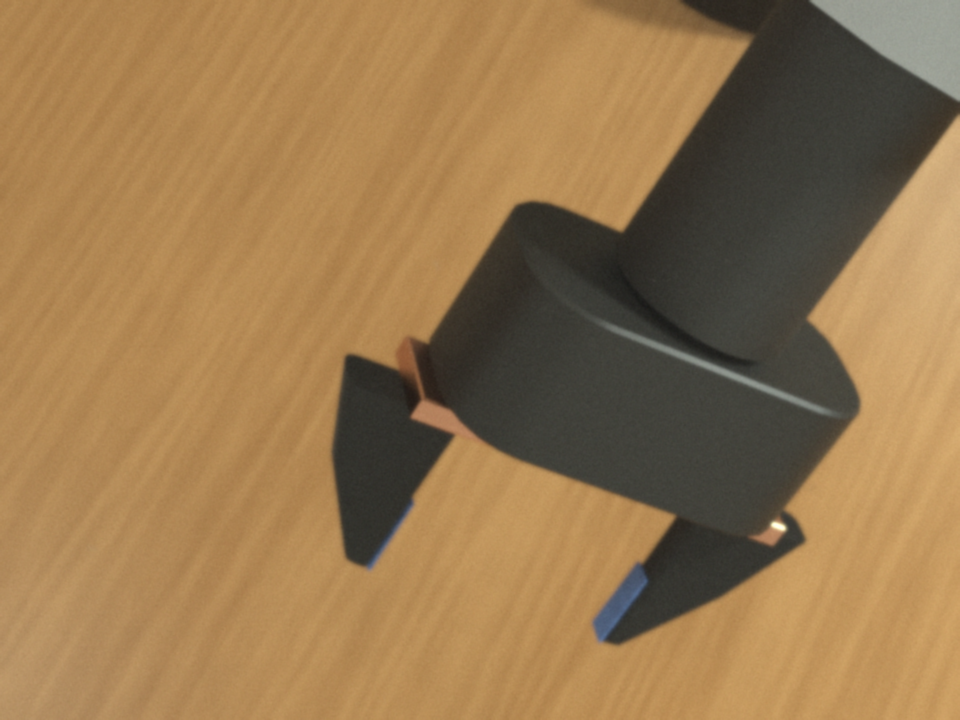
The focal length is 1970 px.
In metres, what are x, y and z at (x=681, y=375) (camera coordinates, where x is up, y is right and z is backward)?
(-0.003, 0.042, -0.409)

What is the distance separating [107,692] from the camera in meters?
0.619

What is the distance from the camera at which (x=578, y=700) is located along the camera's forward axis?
61.7 centimetres

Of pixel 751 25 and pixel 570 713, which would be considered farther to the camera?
pixel 751 25

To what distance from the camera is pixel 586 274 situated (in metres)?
0.413

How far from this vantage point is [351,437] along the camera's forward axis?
427mm

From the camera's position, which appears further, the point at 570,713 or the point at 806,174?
the point at 570,713

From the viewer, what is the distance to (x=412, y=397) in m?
0.421

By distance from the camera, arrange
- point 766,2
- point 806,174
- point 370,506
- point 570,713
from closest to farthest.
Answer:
point 806,174 → point 370,506 → point 570,713 → point 766,2

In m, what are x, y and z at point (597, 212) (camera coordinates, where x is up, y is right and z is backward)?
(0.051, 0.040, -0.678)

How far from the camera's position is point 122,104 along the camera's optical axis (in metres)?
0.695

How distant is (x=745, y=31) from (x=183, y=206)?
207 mm

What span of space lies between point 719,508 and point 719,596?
0.163ft

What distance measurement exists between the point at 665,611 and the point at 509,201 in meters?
0.236

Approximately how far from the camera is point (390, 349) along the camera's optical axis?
2.166ft

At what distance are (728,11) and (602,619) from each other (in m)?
0.286

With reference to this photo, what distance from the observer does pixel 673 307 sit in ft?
1.338

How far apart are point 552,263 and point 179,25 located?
337mm

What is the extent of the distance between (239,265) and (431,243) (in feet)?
0.216

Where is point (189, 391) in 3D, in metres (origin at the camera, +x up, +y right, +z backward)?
(-0.010, -0.096, -0.655)

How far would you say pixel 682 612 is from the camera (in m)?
0.478

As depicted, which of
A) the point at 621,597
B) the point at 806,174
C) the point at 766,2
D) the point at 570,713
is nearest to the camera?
the point at 806,174

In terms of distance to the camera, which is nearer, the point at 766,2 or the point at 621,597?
the point at 621,597
